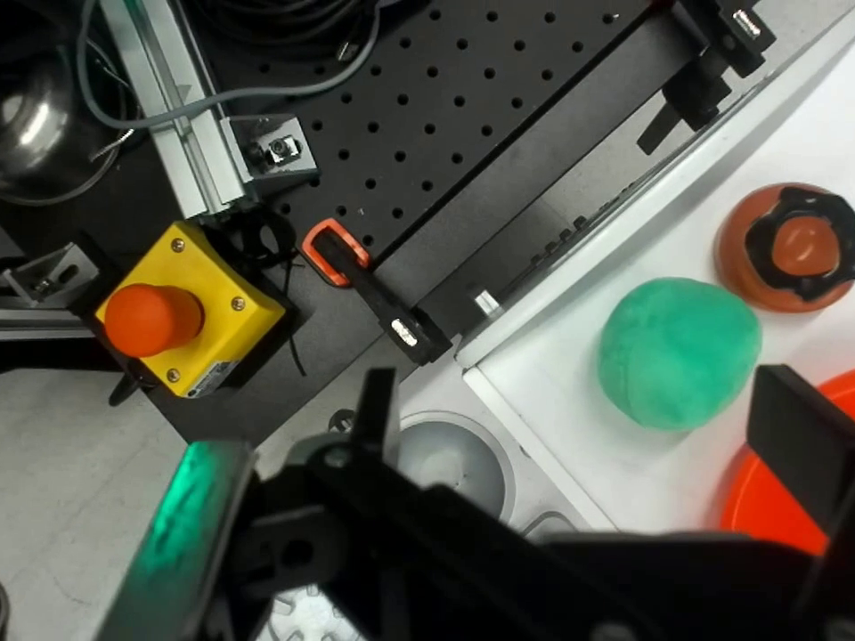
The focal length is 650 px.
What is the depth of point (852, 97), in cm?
30.8
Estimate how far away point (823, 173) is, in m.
0.310
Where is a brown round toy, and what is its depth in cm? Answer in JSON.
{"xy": [791, 250], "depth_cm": 28.6}
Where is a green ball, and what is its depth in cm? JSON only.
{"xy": [679, 345], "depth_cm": 25.4}
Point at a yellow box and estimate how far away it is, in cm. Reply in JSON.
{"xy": [181, 263], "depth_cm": 37.1}
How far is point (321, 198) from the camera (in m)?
0.416
